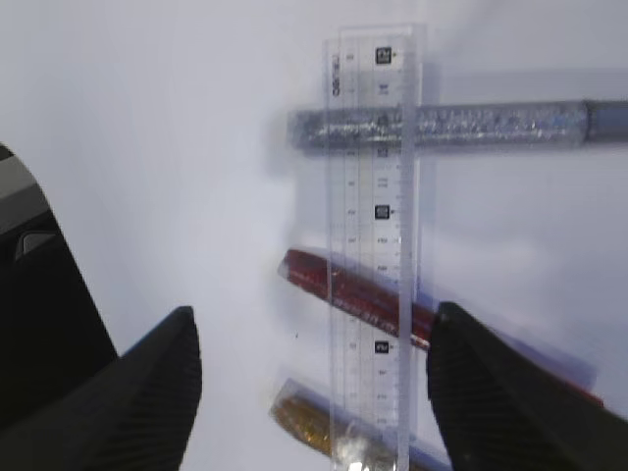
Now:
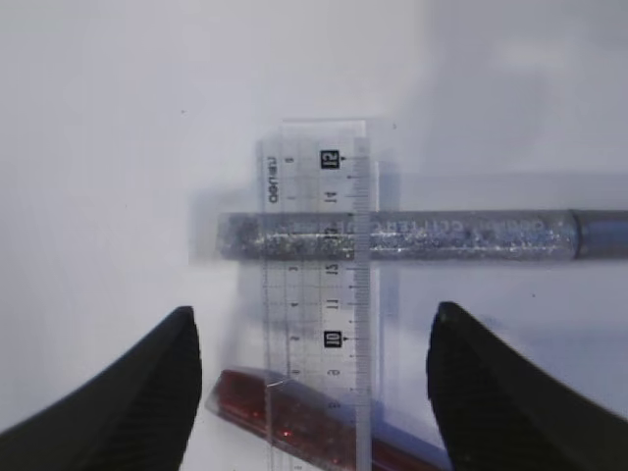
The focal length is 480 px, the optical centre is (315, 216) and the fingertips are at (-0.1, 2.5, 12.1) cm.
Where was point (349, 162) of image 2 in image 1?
[400, 57]
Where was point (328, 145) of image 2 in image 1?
[382, 43]
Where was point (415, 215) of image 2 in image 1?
[452, 107]
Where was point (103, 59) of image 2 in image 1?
out of view
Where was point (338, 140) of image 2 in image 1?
[390, 39]
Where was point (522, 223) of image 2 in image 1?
[542, 109]
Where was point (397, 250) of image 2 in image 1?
[437, 136]
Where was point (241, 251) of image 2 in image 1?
[308, 141]
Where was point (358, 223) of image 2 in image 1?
[405, 112]
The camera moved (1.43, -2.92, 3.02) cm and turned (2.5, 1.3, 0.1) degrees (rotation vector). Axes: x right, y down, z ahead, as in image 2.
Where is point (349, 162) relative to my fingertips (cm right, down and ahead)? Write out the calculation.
Match in image 1: (400, 57)
Lens distortion: small
Corrected for the turn = (400, 57) rotated by (-2.5, -1.3, -0.1) degrees = (388, 80)
Parallax in y = 80 − 162 = -82 px
Pixels from centre = 80 − 216 = -136 px
Depth = (focal length × move down − pixels from centre × move ahead) / parallax = (480 × (-2.92) − (-136) × 3.02) / (-82) = (-1401.6 − (-410.72)) / (-82) = -990.88 / (-82) = 12.1 cm
Right of the camera = (x − centre x) × depth / focal length = (349 − 315) × 12.1 / 480 = 0.9 cm
Down from the camera = (y − centre y) × depth / focal length = (162 − 216) × 12.1 / 480 = -1.4 cm
From the fingertips = (right, down, depth) − fingertips = (0.9, -1.4, 12.1) − (-0.1, 2.5, 12.1) = (1.0, -3.9, 0.0) cm
Would closing now pinch that exact spot? no
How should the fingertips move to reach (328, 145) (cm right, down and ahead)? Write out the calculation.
Match in image 1: (382, 43)
Lens distortion: small
Corrected for the turn = (382, 43) rotated by (-2.5, -1.3, -0.1) degrees = (370, 67)
Parallax in y = 67 − 145 = -78 px
Pixels from centre = 67 − 216 = -149 px
Depth = (focal length × move down − pixels from centre × move ahead) / parallax = (480 × (-2.92) − (-149) × 3.02) / (-78) = (-1401.6 − (-449.98)) / (-78) = -951.62 / (-78) = 12.2 cm
Right of the camera = (x − centre x) × depth / focal length = (328 − 315) × 12.2 / 480 = 0.3 cm
Down from the camera = (y − centre y) × depth / focal length = (145 − 216) × 12.2 / 480 = -1.8 cm
From the fingertips = (right, down, depth) − fingertips = (0.3, -1.8, 12.2) − (-0.1, 2.5, 12.1) = (0.4, -4.3, 0.1) cm
Would closing now pinch that exact spot? no
